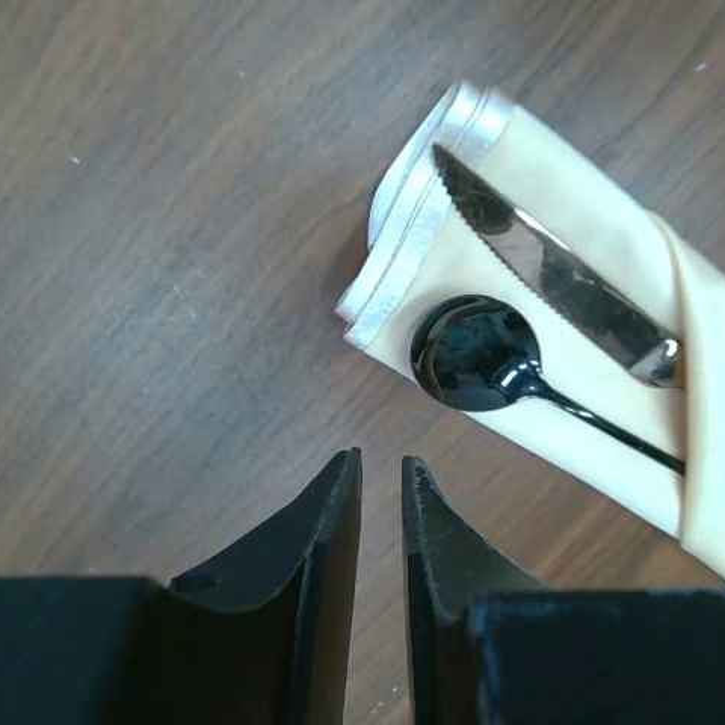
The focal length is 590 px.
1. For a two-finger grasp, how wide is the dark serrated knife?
roughly 18 mm
